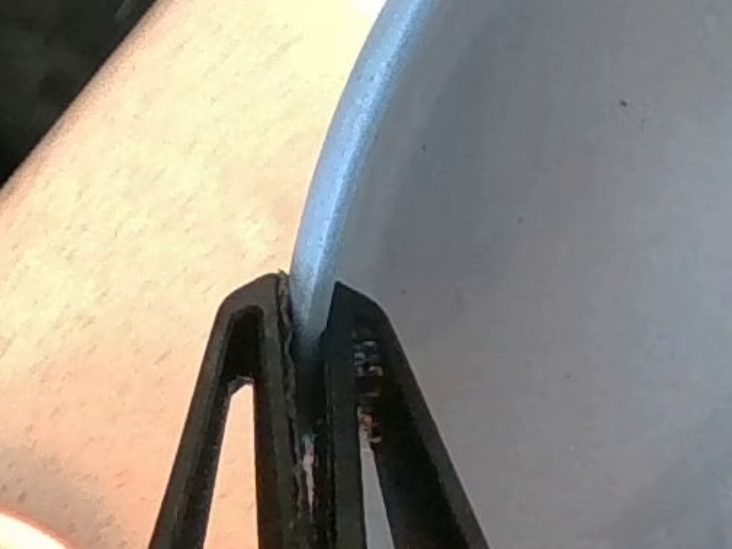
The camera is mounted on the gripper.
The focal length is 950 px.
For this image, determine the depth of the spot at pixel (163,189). 48.9cm
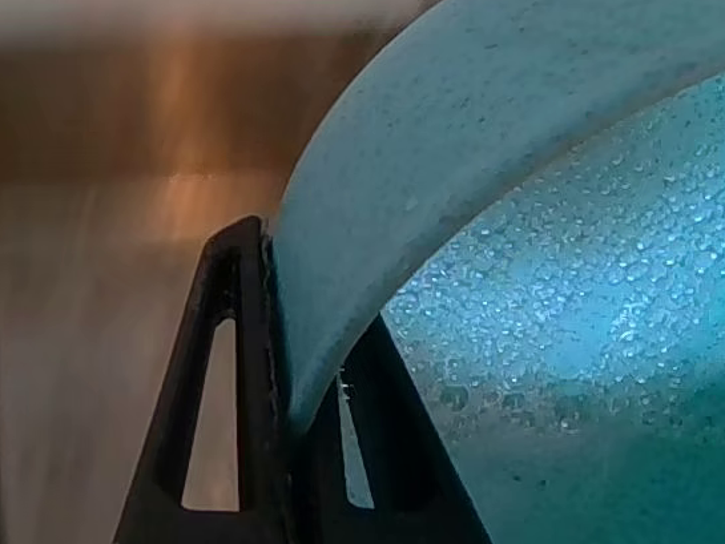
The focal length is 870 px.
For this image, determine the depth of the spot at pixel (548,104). 9.1cm
